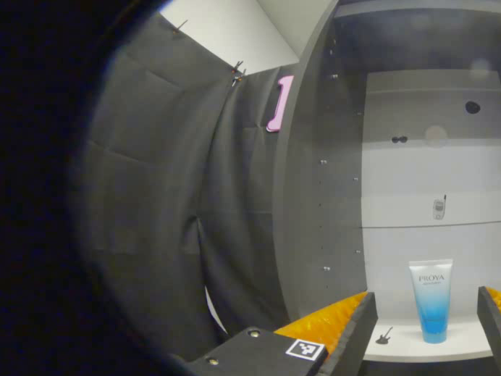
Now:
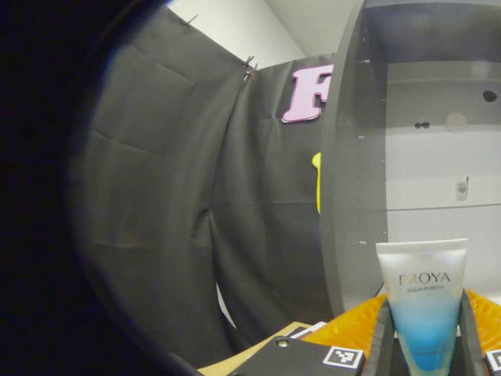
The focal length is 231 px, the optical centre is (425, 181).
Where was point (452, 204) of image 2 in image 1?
[429, 223]
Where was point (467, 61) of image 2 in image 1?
[450, 70]
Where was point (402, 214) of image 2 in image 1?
[376, 232]
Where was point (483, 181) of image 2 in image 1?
[462, 199]
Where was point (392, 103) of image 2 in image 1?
[369, 116]
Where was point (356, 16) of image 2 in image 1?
[322, 26]
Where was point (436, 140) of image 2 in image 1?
[415, 155]
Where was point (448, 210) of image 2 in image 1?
[424, 229]
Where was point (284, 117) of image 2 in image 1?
[269, 126]
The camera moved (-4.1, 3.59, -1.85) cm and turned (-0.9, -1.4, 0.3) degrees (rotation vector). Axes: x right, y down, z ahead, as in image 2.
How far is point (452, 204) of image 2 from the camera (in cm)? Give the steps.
Match in image 1: (429, 223)
Lens distortion: too large to triangulate
Depth by eye ≈ 52.2 cm
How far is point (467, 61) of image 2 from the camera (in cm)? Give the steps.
Match in image 1: (450, 70)
Lens distortion: too large to triangulate
Depth by eye ≈ 60.7 cm
